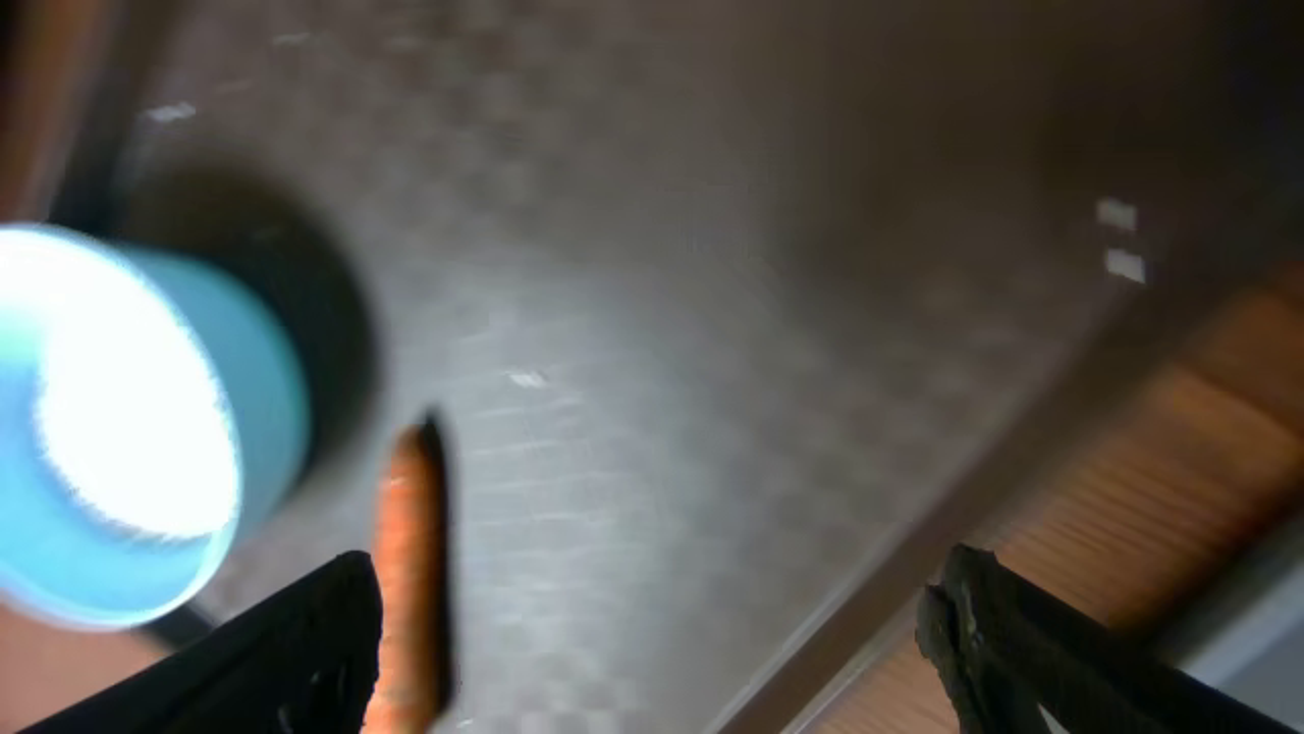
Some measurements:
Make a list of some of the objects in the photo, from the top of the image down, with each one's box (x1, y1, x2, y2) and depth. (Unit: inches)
1. light blue cup: [0, 224, 310, 630], 8.7 in
2. orange carrot: [363, 424, 446, 734], 8.4 in

